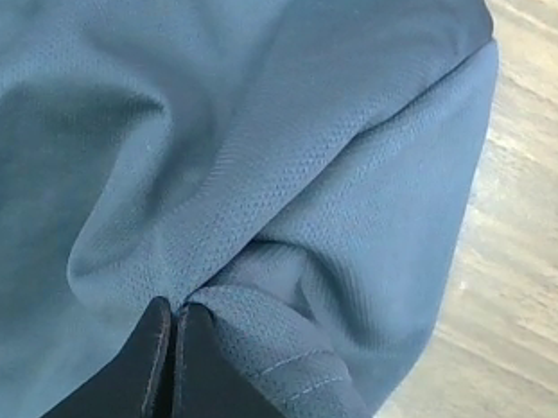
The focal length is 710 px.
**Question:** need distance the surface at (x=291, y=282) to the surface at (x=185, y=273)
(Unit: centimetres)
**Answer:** 2.9cm

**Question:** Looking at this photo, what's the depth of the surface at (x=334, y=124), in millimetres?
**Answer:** 176mm

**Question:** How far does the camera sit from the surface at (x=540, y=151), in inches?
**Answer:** 9.7in

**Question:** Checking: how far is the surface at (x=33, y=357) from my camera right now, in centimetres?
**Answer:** 21.2cm

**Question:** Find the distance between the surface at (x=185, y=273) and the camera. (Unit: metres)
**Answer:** 0.153m

